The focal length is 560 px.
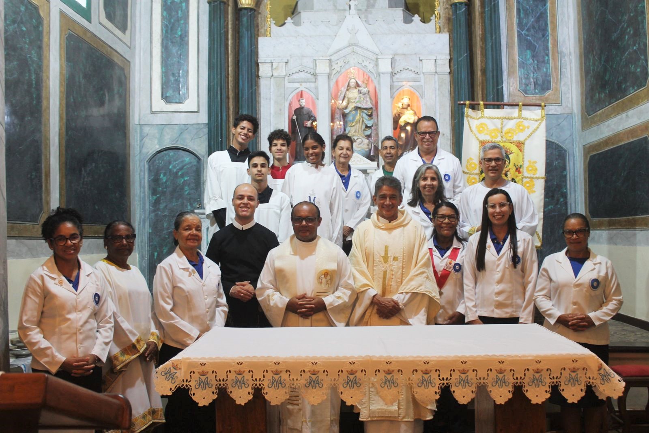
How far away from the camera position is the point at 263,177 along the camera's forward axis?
5.14 m

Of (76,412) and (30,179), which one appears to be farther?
(30,179)

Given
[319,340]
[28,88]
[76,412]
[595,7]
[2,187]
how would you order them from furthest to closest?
[595,7]
[28,88]
[2,187]
[319,340]
[76,412]

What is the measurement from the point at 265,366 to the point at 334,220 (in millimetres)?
2776

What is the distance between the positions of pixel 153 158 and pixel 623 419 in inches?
289

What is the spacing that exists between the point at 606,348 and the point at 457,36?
20.9 ft

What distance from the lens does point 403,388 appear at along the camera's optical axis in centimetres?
313

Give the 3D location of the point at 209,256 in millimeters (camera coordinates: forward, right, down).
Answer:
(4566, -937, 324)

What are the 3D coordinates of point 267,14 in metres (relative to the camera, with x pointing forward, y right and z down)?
(9.54, -0.96, -3.44)

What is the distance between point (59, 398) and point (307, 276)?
10.5ft

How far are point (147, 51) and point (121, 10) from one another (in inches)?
28.4

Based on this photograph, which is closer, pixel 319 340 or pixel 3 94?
pixel 319 340

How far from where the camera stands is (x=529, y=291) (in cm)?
405

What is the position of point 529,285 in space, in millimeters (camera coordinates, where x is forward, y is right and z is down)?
(4055, 1484, 502)

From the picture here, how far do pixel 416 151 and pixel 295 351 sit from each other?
3.43 metres

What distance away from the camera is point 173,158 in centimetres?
898

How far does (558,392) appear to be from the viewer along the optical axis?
3.89 metres

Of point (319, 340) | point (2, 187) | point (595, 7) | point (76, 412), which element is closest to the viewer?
point (76, 412)

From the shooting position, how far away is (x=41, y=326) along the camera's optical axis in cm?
335

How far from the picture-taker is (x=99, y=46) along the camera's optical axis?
7.86 metres

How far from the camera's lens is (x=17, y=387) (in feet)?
3.04

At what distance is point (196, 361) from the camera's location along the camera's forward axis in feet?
9.21

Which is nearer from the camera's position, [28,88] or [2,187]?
[2,187]
